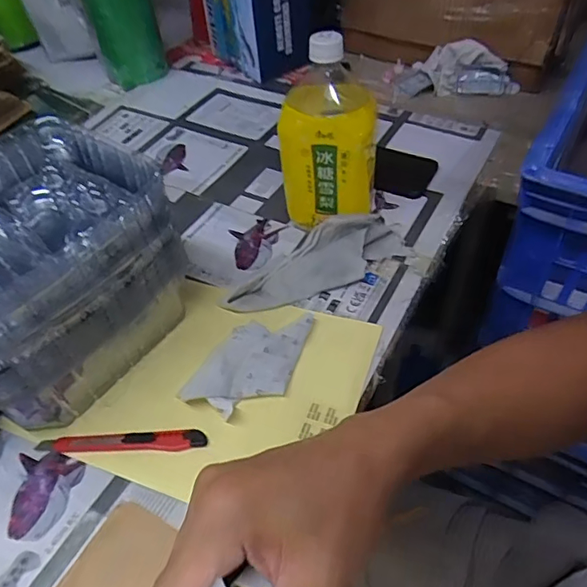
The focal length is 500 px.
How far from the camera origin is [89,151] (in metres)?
0.449

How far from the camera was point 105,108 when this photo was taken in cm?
80.6

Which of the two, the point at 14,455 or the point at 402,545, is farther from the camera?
the point at 402,545

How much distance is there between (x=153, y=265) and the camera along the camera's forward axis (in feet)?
1.406

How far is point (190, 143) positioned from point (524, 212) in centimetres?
45.3

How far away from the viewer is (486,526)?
51.5cm

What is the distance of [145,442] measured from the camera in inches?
16.36

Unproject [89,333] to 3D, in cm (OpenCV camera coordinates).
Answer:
(-16.0, 3.1, 39.5)

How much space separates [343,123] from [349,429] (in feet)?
0.984

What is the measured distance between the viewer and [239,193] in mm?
647

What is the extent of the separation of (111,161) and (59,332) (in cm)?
16.2

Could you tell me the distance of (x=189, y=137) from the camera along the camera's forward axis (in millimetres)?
732

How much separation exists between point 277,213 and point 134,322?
0.237 m

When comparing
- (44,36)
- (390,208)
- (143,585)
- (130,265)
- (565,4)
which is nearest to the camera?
(143,585)

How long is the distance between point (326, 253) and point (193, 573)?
364 mm

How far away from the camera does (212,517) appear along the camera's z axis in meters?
0.230

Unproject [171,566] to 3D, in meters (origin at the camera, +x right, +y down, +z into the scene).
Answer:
(-0.055, 0.123, 0.228)

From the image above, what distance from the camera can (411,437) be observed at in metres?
0.278

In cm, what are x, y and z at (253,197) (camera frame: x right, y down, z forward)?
(-5.0, -12.2, 63.8)

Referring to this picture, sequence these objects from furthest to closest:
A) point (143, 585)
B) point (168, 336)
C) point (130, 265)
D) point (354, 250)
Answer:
point (354, 250) → point (168, 336) → point (130, 265) → point (143, 585)

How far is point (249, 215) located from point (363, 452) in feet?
1.311

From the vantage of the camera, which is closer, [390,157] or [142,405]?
[142,405]
